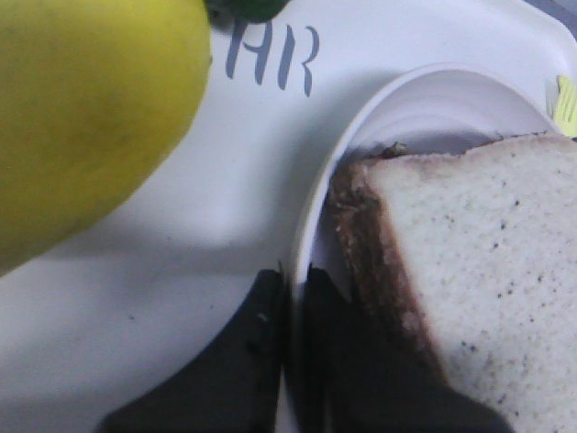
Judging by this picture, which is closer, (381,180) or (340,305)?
(340,305)

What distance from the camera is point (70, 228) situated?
0.10 m

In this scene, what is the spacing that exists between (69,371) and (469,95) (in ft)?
0.55

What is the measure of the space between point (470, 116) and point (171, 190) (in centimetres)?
12.6

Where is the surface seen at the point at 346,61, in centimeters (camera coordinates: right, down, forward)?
(2.6, -7.0, 19.9)

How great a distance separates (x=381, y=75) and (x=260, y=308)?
0.15m

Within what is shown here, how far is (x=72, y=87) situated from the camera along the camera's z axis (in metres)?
0.07

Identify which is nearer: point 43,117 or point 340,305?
point 43,117

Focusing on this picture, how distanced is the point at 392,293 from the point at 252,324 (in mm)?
47

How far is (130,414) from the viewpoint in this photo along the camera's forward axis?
6.0cm

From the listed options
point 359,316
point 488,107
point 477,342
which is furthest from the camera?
point 488,107

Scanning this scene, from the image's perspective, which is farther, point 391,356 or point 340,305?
point 340,305

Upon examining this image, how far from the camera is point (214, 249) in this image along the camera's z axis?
0.15 metres

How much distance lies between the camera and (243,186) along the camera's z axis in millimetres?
158

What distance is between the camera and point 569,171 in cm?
14.8

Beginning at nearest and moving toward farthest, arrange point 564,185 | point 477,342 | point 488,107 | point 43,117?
point 43,117 < point 477,342 < point 564,185 < point 488,107

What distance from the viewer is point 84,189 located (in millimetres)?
85

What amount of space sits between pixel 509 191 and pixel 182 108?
0.335 ft

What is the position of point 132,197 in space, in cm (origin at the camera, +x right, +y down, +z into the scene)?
(-4.6, -0.6, 13.4)

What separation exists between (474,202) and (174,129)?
0.09 meters

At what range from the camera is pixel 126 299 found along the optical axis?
12.9 centimetres

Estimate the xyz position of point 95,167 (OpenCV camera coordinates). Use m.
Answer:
(-0.036, -0.009, 0.085)

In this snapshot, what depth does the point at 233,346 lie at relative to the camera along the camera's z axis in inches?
3.23
